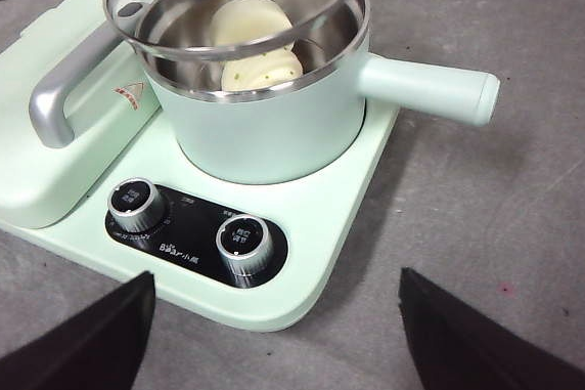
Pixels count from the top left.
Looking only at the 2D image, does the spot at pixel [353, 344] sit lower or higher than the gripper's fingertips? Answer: Lower
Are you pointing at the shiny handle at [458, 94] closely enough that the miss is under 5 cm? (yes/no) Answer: No
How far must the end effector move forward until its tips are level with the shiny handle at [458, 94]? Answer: Roughly 16.3 cm
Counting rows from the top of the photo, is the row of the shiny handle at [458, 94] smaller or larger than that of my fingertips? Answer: Smaller
